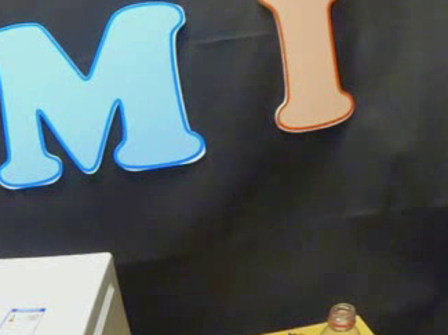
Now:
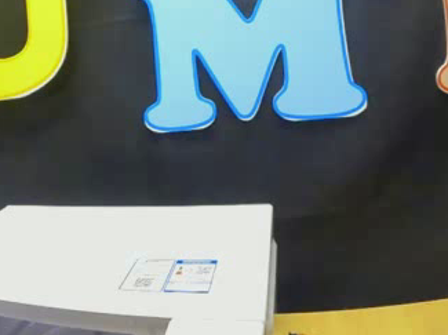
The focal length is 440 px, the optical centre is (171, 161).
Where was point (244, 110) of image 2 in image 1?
[88, 165]
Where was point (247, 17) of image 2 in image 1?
[85, 75]
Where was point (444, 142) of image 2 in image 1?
[291, 178]
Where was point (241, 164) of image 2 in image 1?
[91, 214]
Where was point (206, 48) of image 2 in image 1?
[48, 108]
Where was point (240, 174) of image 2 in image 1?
[90, 223]
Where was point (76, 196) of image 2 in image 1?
out of view
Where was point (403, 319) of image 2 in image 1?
out of view
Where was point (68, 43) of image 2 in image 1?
out of view
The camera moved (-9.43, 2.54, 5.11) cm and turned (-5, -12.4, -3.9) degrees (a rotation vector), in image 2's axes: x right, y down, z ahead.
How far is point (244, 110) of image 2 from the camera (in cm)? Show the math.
Same point in image 1: (88, 165)
Lens distortion: too large to triangulate
Depth by eye ≈ 67.4 cm
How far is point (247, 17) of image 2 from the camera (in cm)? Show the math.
Same point in image 1: (85, 75)
Lens distortion: too large to triangulate
Depth by eye ≈ 63.9 cm
